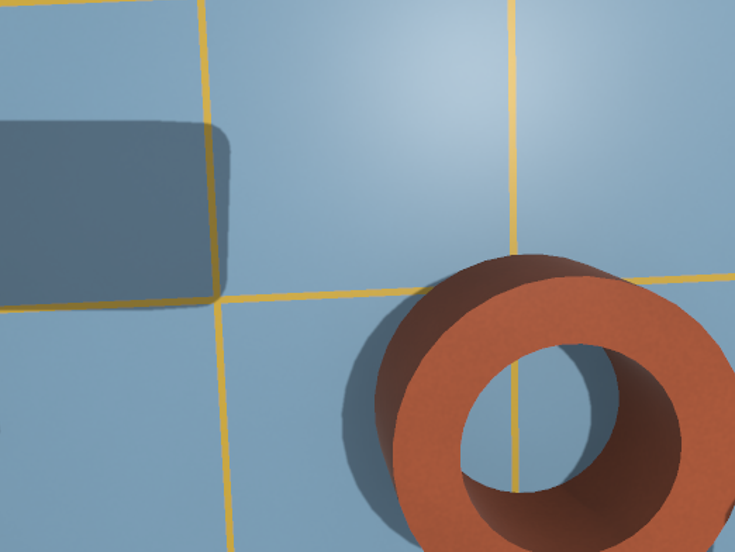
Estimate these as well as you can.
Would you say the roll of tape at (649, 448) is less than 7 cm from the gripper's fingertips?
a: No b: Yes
b: Yes
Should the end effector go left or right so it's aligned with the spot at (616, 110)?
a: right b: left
a: right
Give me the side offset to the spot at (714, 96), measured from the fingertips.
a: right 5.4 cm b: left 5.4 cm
a: right 5.4 cm
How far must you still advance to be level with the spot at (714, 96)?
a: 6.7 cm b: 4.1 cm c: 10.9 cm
b: 4.1 cm
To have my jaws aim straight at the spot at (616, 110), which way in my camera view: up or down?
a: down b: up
b: up
